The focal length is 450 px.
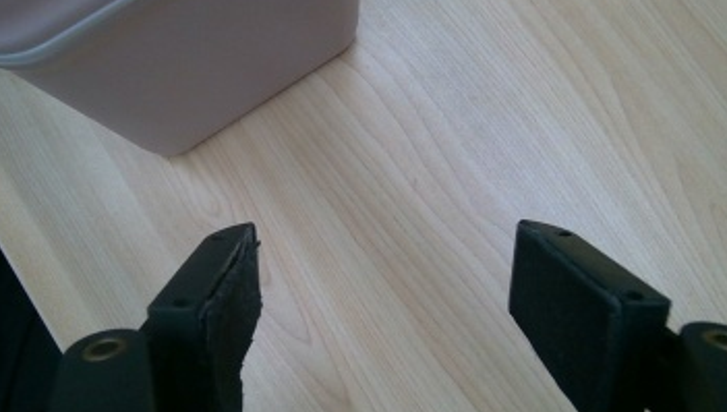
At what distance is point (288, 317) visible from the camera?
0.814 ft

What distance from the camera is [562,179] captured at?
26.3 centimetres

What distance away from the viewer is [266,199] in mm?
259

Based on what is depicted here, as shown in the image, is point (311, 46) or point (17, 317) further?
point (17, 317)

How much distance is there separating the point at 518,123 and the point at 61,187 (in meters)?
0.272

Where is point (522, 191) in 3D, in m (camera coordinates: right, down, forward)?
(0.091, -0.008, 0.262)

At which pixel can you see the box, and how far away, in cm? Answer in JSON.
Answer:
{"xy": [168, 44], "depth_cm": 16.8}

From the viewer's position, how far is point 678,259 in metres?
0.257

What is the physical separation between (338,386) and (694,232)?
219mm

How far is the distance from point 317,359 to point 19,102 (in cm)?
23.7

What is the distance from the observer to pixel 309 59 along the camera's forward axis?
9.85 inches

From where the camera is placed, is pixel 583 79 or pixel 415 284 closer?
pixel 415 284

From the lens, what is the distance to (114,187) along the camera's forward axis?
10.19 inches

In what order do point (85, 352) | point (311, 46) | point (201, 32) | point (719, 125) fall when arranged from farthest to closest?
point (719, 125) → point (311, 46) → point (201, 32) → point (85, 352)

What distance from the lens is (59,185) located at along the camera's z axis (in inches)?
10.18

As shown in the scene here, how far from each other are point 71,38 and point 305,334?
175mm

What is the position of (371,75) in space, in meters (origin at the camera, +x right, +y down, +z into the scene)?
(0.005, -0.078, 0.272)

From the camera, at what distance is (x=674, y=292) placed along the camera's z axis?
0.254 meters
